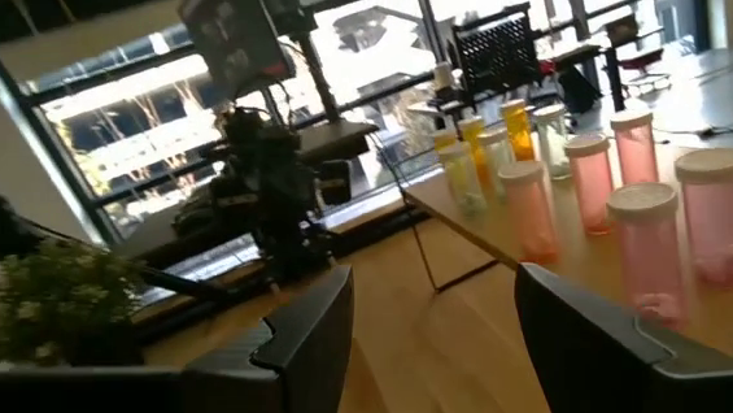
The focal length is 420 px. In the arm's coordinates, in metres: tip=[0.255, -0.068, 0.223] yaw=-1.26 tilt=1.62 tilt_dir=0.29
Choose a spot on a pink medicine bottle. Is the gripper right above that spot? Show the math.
Pink medicine bottle: pixel (642, 203)
Going straight down, the gripper lands: below the image
Error right in the image ~ 0.084 m
Error up in the image ~ 0.064 m
Image right, in the arm's axes = (cos(yaw), sin(yaw)) = (cos(-1.26), sin(-1.26)) = (0.306, -0.952)
Image up, in the arm's axes = (-sin(yaw), cos(yaw)) = (0.952, 0.306)
Move = error right * image right + error up * image up = 0.084 * (0.306, -0.952) + 0.064 * (0.952, 0.306) = (0.087, -0.060) m
New position = tip + move = (0.255, -0.068) + (0.087, -0.060) = (0.342, -0.128) m
Length of the move = sqrt(0.087**2 + (-0.060)**2) = 0.106 m
Lined up (within 0.02 m)? 0.106 >= 0.02, so no
